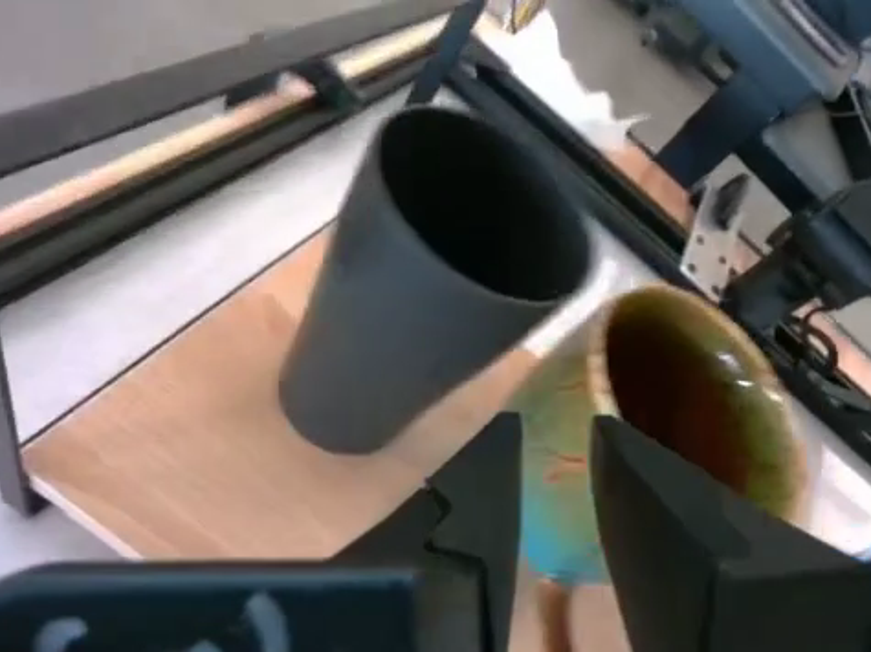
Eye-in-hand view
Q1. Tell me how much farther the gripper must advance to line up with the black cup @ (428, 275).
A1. Around 6.4 centimetres

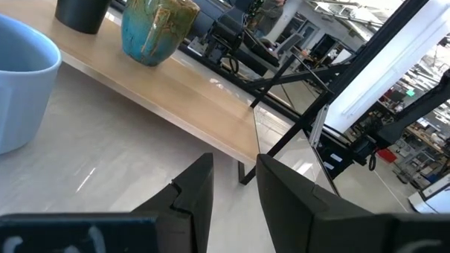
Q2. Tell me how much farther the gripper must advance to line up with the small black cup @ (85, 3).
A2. Around 27.9 centimetres

